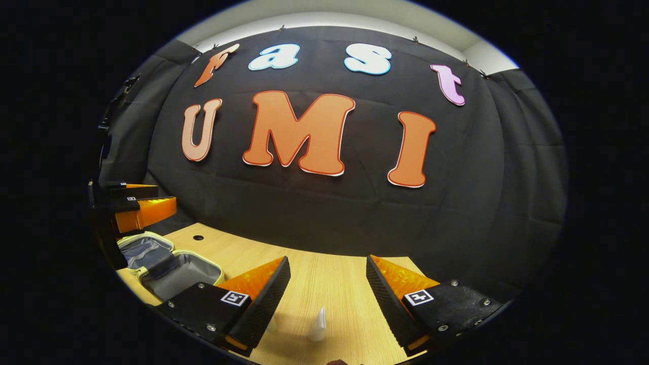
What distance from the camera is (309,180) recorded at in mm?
536

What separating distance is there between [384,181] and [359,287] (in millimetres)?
410

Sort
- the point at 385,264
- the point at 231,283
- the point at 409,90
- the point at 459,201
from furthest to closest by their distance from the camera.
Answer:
the point at 459,201 > the point at 409,90 > the point at 385,264 > the point at 231,283

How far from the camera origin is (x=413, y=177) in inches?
20.12

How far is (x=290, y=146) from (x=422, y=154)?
1.450 ft

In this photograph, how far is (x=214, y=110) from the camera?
474 millimetres

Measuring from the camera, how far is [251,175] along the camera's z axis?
1.800 feet

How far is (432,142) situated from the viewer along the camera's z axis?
0.477 m

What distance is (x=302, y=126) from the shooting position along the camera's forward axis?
0.473m

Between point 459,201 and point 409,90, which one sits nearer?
point 409,90

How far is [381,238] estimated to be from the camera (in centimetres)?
59.9

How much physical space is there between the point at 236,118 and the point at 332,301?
0.755 meters

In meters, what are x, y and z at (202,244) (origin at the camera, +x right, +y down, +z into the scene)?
(-0.503, 0.217, 0.538)

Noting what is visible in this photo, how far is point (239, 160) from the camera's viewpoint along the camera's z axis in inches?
21.06

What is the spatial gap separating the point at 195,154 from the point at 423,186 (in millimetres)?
910

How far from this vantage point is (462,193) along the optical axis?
526 mm

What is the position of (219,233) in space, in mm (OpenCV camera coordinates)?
(-491, 187, 669)

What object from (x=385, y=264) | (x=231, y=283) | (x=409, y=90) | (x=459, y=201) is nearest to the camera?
(x=231, y=283)

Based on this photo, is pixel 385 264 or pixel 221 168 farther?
pixel 221 168

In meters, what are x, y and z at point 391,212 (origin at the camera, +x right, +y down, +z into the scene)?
(0.244, 0.054, 0.558)

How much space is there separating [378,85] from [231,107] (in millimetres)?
536

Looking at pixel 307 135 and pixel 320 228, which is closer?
pixel 307 135

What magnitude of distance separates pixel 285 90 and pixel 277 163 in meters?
0.293
